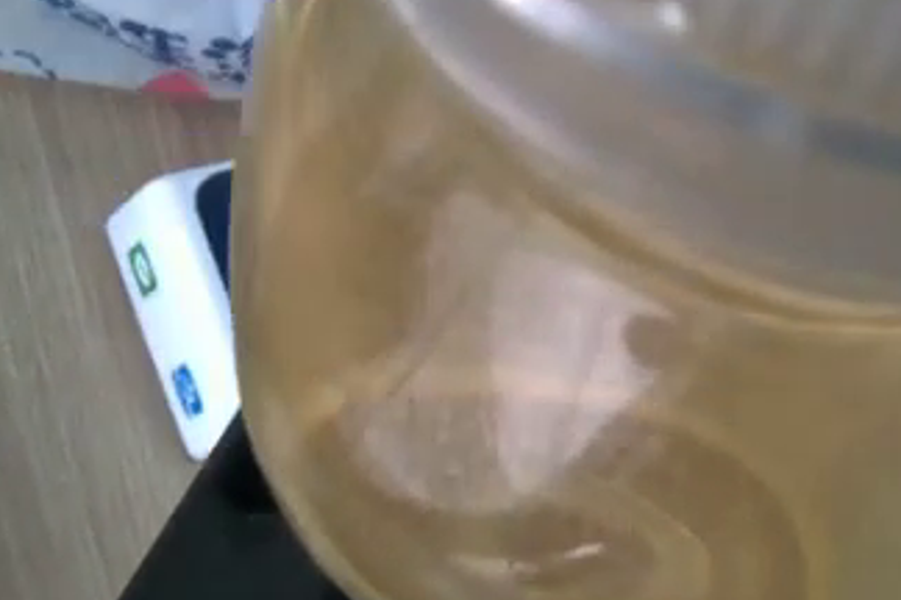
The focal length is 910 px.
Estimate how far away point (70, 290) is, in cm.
32.0
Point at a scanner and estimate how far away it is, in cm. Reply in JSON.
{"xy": [176, 309], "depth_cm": 29.9}
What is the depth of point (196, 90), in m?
0.359
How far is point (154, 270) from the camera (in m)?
0.303
